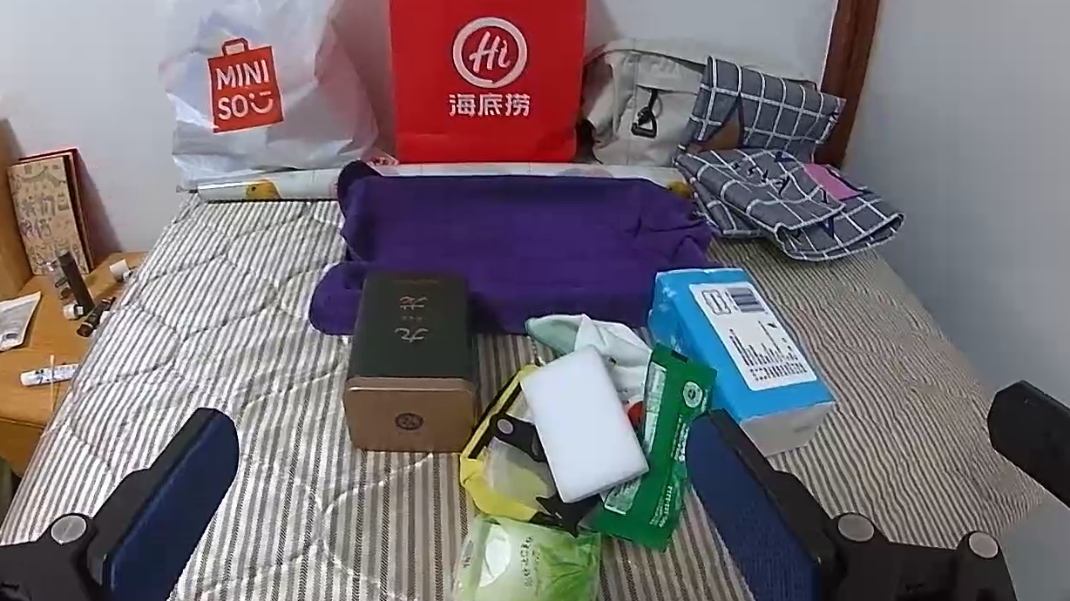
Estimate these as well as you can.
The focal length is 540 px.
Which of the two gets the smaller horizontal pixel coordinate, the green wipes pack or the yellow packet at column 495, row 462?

The yellow packet

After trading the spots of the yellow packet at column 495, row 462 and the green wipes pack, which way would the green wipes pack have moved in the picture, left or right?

Left

